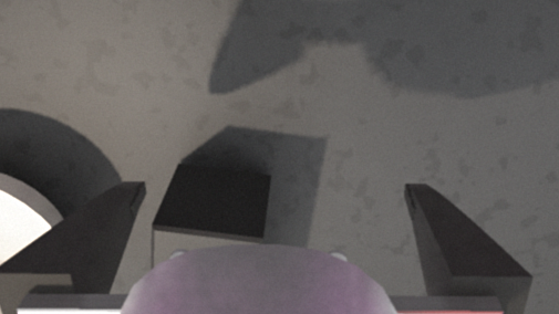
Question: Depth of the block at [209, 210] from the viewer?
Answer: 20.8 centimeters

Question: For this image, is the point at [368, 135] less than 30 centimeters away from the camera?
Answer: yep

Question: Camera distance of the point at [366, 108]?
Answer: 21.8 centimeters

